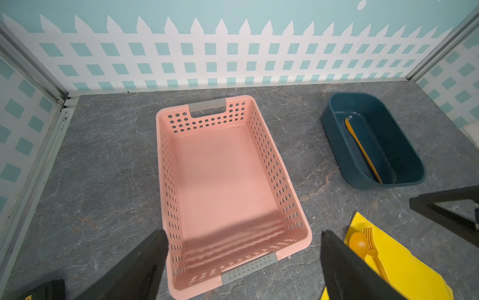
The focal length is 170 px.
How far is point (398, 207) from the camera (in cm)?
38.2
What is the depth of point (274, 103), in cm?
49.9
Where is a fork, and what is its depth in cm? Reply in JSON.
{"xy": [373, 252], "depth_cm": 32.7}
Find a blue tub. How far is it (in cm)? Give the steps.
Location: (390, 150)
Edges: (338, 163), (398, 125)
Span in pixels = sqrt((398 - 338)^2 + (163 - 125)^2) = 71 px
True span: about 18.1 cm
Distance = focal length * true span / span in pixels = 170 * 18.1 / 71 = 43.3 cm
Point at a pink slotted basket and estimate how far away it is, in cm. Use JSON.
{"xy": [235, 222], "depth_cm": 32.8}
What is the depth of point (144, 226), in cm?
31.1
